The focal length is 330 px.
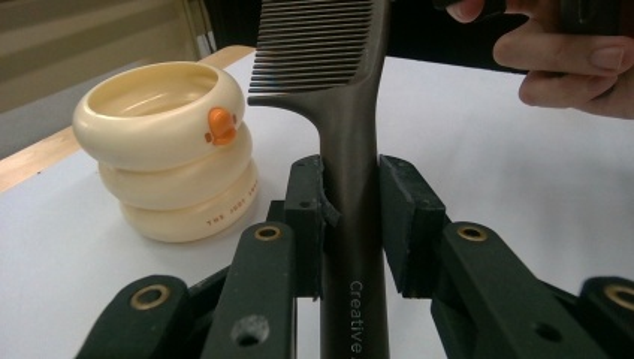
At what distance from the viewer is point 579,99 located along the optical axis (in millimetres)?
183

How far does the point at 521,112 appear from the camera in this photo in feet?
1.16

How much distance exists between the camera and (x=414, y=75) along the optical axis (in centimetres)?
43.3

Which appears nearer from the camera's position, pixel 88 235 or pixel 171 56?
pixel 88 235

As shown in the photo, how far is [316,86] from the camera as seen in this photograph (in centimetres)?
10.4

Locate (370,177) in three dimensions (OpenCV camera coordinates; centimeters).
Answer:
(1.5, -0.1, 9.5)

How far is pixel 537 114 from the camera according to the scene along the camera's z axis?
34.9 cm

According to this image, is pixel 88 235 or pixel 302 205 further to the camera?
pixel 88 235

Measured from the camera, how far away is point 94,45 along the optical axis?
1.30 meters

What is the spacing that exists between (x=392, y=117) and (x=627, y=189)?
0.683 feet

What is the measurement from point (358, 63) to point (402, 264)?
0.06 metres

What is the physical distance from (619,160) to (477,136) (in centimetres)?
11.7

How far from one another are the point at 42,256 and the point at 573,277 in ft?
1.18

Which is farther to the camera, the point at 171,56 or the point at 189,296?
the point at 171,56

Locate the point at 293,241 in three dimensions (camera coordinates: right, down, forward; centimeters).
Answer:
(-0.5, 1.3, 7.0)

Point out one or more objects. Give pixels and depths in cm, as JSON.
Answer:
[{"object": "cup", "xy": [169, 145], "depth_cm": 18.0}]

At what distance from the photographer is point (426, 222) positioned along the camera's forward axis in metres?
0.07

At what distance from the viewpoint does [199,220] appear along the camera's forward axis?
0.22m
